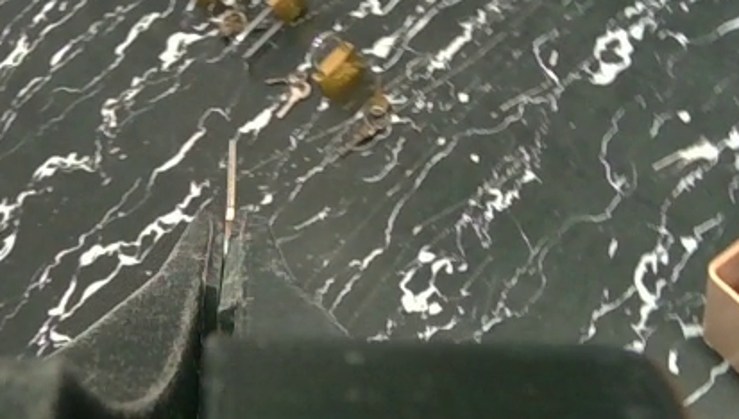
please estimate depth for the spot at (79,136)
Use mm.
634 millimetres
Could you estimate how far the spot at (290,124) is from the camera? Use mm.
575 millimetres
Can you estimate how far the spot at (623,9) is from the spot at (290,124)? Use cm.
24.3 centimetres
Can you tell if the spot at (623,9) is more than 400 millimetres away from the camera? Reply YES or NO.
YES
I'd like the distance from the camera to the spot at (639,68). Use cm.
51.2 centimetres
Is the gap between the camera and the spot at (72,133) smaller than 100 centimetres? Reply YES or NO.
YES
